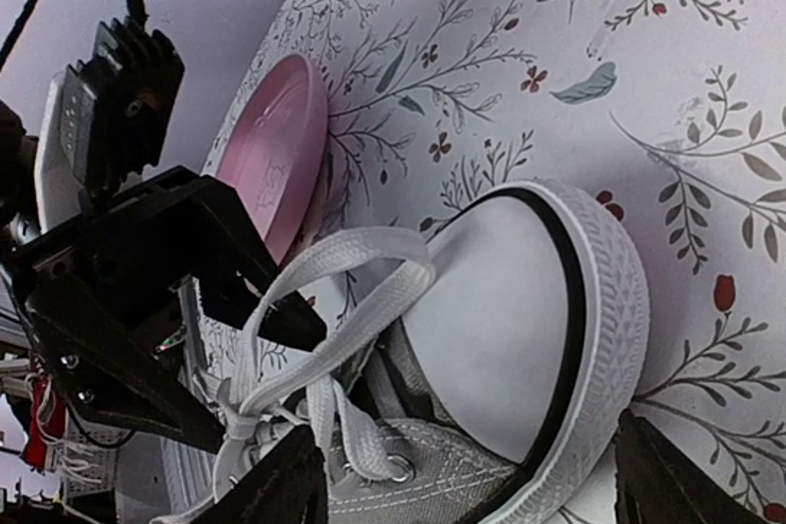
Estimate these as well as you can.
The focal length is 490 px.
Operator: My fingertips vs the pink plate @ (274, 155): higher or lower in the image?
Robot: lower
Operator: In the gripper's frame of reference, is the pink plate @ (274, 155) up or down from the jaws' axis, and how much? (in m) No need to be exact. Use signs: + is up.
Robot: -0.04
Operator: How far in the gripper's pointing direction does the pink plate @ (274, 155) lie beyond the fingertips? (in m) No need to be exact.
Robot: 0.29
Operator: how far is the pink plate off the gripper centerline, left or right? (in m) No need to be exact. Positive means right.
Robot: -0.15
